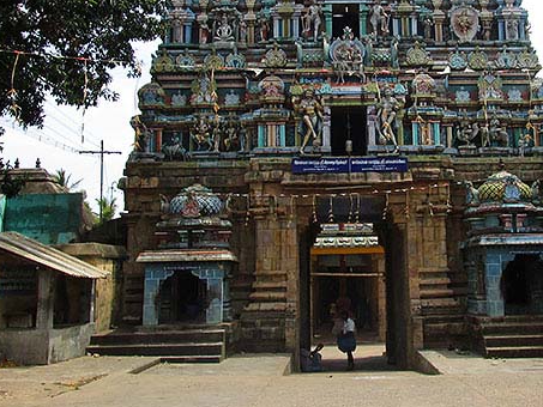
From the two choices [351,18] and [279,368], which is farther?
[351,18]

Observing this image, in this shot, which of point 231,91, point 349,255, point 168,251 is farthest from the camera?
point 349,255

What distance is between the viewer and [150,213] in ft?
71.3

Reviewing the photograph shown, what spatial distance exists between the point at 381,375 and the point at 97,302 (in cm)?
746

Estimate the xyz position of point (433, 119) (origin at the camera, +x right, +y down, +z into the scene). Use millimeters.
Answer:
(4587, -2388, 22348)

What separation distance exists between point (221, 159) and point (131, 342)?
6.10 meters

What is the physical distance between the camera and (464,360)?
16410mm

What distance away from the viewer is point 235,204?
69.9 ft

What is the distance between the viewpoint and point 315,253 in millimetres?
31586

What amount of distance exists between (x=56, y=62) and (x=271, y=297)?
7598 millimetres

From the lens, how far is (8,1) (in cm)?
1610

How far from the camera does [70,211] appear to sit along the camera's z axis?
22709mm

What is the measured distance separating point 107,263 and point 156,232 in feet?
4.67

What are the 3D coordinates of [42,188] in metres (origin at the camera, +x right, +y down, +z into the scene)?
(-6.33, -0.46, 23.18)

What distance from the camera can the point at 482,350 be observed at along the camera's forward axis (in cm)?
1727

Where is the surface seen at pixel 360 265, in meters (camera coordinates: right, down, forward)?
(4.02, 2.77, 36.38)

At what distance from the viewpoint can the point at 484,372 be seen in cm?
1425

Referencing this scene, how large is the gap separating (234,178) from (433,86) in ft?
20.5

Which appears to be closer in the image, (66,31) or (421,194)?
(66,31)

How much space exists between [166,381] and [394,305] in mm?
10238

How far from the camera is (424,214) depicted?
20568mm

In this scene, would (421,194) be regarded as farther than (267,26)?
No

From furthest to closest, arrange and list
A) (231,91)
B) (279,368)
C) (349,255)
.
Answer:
1. (349,255)
2. (231,91)
3. (279,368)
